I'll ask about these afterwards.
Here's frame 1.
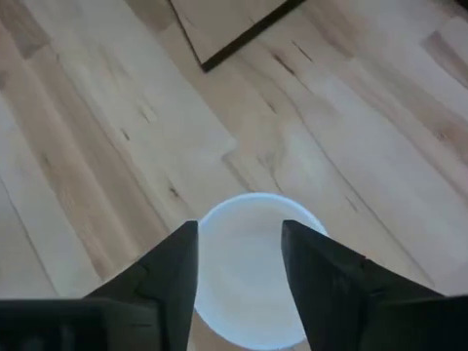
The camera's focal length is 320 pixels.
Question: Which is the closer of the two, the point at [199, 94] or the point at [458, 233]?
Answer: The point at [458, 233]

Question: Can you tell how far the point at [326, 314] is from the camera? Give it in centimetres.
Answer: Approximately 7.6 cm

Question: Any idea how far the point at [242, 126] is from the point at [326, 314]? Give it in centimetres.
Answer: Approximately 22.9 cm

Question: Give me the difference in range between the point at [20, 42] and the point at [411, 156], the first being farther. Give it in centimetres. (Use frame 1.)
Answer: Approximately 7.6 cm

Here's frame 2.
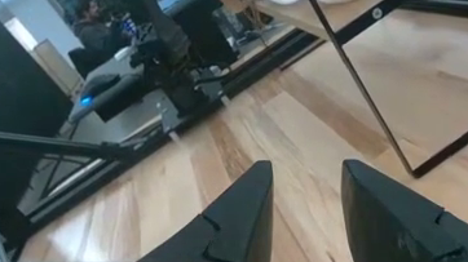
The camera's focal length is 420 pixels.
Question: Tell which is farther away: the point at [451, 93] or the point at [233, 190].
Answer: The point at [451, 93]

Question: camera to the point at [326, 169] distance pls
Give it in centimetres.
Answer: Approximately 42.0 cm

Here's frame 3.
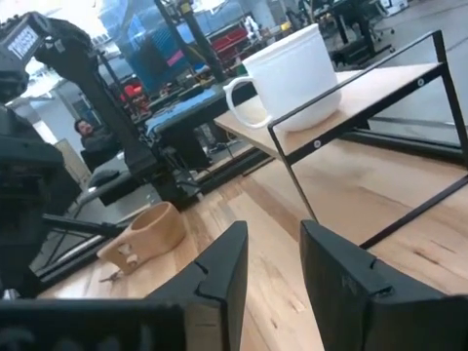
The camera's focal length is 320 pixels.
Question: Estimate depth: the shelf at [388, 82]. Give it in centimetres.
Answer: Approximately 34.7 cm

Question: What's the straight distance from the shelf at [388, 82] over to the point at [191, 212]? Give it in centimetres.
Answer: Approximately 46.6 cm

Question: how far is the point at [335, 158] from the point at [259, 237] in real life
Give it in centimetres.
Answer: Approximately 22.2 cm

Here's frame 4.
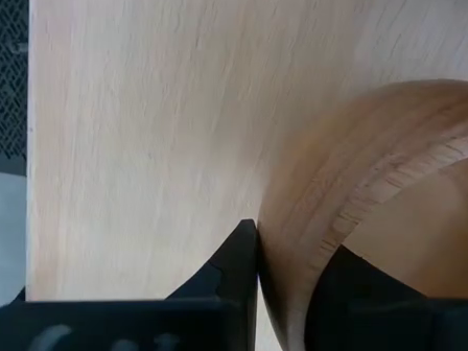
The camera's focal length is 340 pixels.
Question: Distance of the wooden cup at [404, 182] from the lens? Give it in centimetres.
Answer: Approximately 6.7 cm

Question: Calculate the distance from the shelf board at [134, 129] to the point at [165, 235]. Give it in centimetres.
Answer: Approximately 4.9 cm

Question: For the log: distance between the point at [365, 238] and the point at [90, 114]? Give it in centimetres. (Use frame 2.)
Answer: Approximately 107.0 cm

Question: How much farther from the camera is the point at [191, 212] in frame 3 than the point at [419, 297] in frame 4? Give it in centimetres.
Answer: 62.5 cm

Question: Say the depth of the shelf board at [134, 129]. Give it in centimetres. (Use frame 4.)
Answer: Approximately 13.3 cm

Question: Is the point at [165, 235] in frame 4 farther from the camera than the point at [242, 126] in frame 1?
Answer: No

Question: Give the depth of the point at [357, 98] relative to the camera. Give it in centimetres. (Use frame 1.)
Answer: Approximately 28.3 cm

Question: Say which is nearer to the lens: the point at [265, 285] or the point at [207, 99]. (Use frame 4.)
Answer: The point at [265, 285]

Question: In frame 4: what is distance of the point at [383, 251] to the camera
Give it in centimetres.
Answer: Approximately 13.5 cm

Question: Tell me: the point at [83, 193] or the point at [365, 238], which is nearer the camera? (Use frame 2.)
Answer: The point at [365, 238]

